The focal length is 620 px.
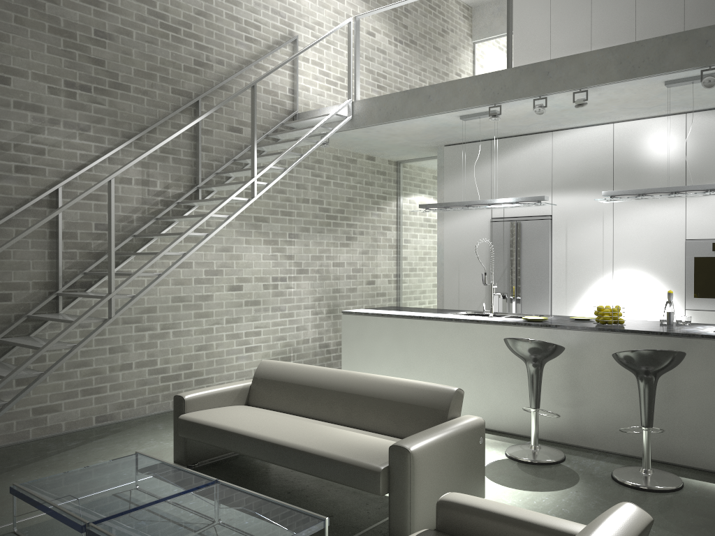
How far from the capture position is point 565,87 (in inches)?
214

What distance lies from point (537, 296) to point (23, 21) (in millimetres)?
5744

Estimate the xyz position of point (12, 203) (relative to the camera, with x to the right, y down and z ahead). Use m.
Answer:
(-2.81, -0.53, 5.04)

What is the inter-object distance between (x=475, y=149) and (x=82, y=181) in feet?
14.8

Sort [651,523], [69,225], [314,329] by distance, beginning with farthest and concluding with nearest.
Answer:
[314,329], [69,225], [651,523]

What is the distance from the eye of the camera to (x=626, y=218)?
654cm

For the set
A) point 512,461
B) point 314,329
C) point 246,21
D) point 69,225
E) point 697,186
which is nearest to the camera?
point 512,461

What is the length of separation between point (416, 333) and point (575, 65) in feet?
9.16

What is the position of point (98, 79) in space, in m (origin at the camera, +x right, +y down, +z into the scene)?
(-2.35, -1.71, 5.60)

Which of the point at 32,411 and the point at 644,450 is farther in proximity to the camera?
the point at 32,411

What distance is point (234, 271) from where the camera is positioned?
6.84 m

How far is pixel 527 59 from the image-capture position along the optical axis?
9458 millimetres

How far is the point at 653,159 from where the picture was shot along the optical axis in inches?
251

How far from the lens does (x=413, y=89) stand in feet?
21.1

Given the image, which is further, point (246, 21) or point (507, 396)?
point (246, 21)

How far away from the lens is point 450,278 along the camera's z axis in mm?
7894

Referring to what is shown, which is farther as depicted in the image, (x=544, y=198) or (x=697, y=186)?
(x=544, y=198)

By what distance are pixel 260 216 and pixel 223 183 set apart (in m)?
0.65

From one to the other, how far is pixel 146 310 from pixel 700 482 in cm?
484

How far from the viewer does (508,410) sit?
17.6 feet

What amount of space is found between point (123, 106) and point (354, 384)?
352cm

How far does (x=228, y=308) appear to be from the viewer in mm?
6771

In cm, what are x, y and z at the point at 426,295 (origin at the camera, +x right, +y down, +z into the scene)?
(99, 40, 890)
